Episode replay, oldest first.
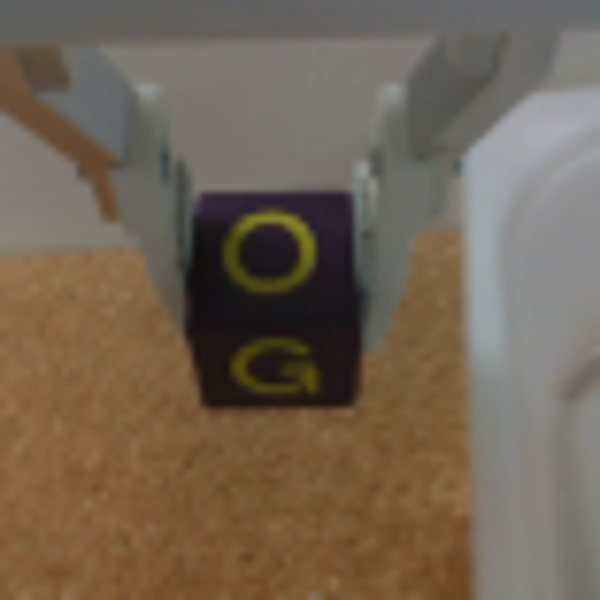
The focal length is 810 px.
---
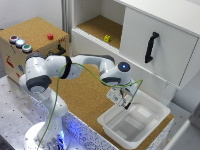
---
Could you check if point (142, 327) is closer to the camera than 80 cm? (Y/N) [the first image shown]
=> Y
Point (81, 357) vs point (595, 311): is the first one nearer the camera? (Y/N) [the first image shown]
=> N
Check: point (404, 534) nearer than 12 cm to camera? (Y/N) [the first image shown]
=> N
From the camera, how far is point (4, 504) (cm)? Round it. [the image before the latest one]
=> Approx. 32 cm
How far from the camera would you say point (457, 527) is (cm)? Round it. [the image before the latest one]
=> Approx. 29 cm
